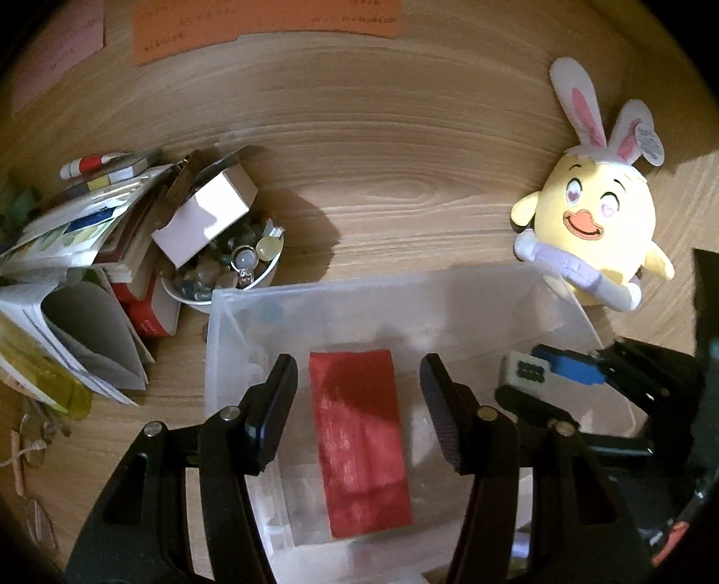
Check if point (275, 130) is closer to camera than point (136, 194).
no

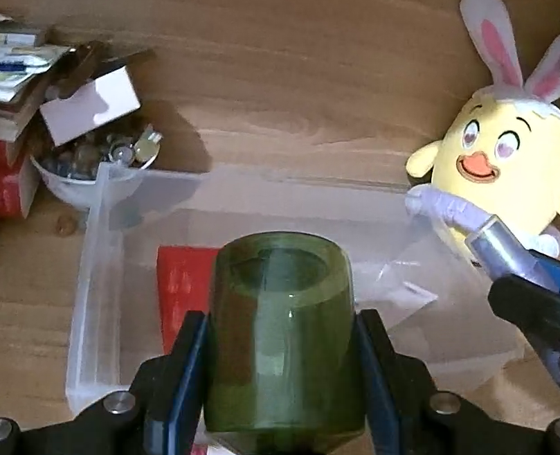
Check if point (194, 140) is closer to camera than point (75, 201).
no

